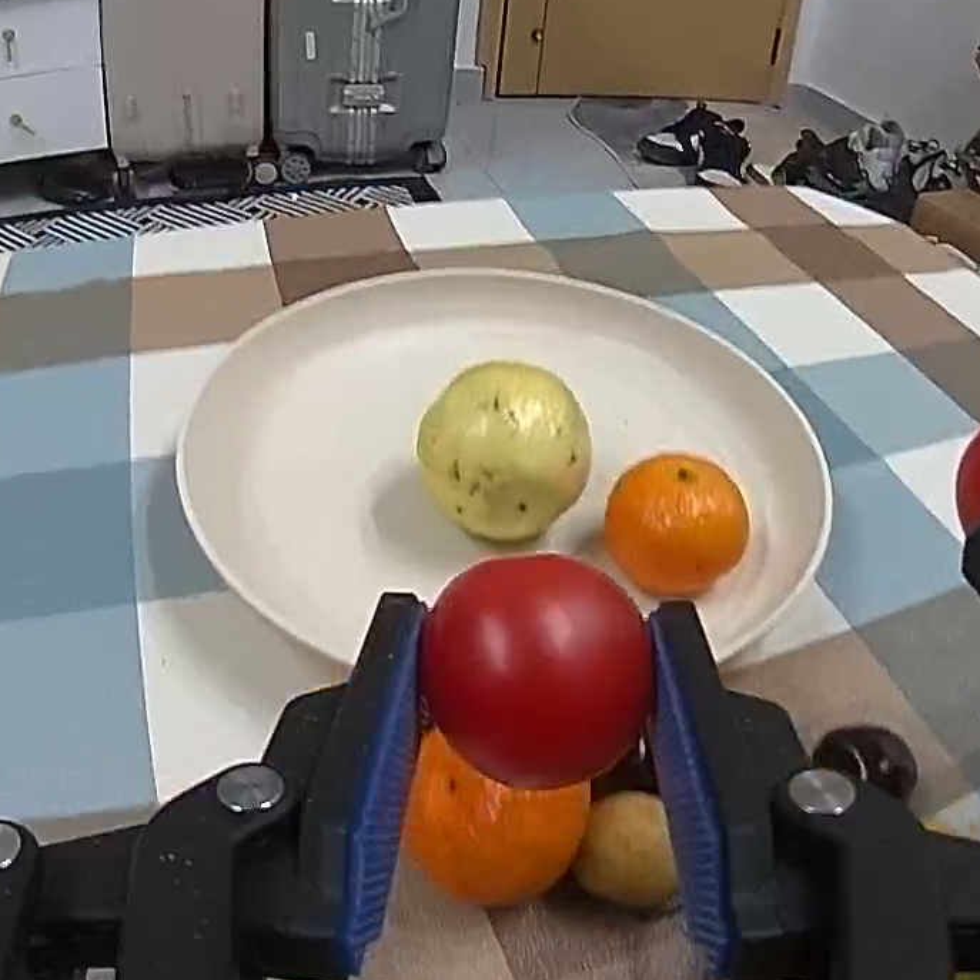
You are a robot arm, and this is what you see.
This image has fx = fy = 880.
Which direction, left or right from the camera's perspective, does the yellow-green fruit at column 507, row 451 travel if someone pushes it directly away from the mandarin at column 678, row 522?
left
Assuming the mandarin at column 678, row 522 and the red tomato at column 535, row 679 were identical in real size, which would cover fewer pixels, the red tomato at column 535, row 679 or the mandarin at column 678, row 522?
the mandarin
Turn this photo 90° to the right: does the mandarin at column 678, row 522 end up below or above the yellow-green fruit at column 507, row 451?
below
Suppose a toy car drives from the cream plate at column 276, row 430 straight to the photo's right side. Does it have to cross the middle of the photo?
yes
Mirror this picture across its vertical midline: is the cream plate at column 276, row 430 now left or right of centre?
right
